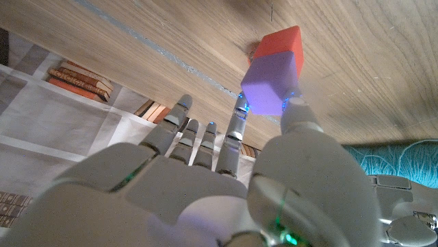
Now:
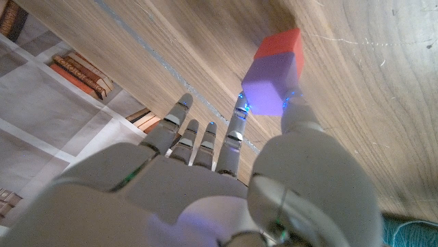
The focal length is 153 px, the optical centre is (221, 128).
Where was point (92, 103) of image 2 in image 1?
[99, 107]
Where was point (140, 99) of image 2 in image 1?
[142, 92]
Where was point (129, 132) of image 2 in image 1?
[140, 126]
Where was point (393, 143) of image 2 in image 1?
[395, 72]
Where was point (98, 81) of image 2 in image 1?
[98, 85]
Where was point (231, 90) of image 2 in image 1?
[231, 60]
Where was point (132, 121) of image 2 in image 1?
[140, 115]
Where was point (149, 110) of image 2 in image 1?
[153, 101]
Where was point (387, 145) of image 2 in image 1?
[389, 76]
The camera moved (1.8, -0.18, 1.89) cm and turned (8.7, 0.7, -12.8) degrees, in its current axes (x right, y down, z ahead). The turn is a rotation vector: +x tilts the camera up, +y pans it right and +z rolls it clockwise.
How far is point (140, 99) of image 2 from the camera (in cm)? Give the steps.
Same point in image 1: (142, 92)
Lens distortion: small
Without the rotation = (142, 92) rotated by (-8.7, -0.7, 12.8) degrees = (149, 99)
Shift in x = 149 − 140 = 9 px, too small to triangulate
Depth by eye ≈ 49.3 cm
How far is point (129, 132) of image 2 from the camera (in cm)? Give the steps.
Same point in image 1: (140, 126)
Lens distortion: small
Without the rotation = (140, 126) rotated by (-8.7, -0.7, 12.8) degrees = (137, 131)
Shift in x = 137 − 129 = 8 px, too small to triangulate
Depth by eye ≈ 48.6 cm
